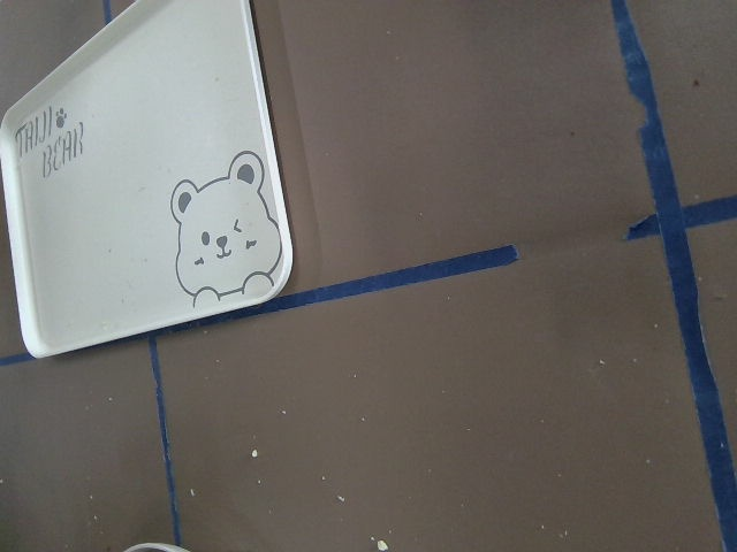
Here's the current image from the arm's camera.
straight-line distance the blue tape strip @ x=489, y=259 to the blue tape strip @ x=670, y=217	87 mm
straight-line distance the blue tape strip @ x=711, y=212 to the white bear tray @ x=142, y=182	414 mm
